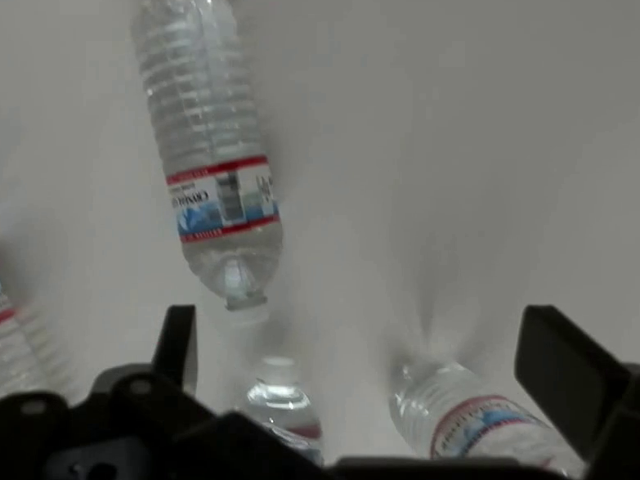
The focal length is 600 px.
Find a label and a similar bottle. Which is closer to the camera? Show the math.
Label: pixel (222, 200), depth ≈ 34.7 cm
Similar bottle: pixel (458, 421), depth ≈ 30.3 cm
Compare the depths: 30.3 < 34.7
Closer: similar bottle
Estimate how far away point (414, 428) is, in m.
0.356
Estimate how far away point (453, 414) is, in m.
0.312
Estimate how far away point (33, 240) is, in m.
0.410
